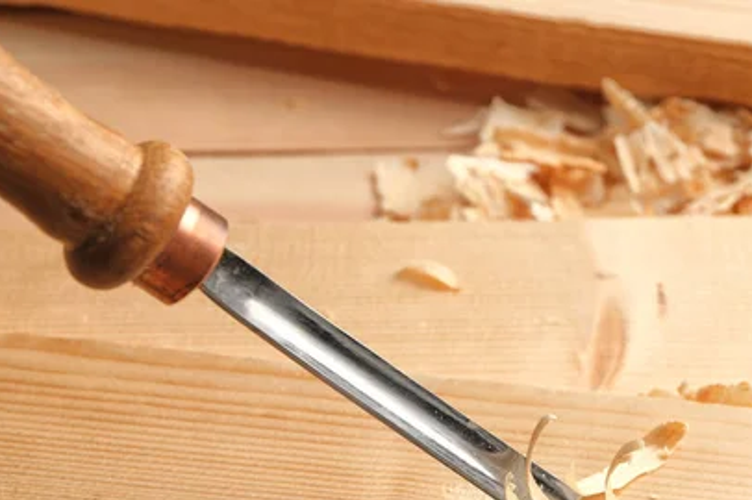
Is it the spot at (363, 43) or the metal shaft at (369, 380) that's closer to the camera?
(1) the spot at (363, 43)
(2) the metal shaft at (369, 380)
(2) the metal shaft at (369, 380)
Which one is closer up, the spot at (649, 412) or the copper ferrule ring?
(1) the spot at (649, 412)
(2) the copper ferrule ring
(2) the copper ferrule ring
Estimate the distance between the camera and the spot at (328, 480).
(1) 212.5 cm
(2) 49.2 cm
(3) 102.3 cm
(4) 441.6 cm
(2) 49.2 cm
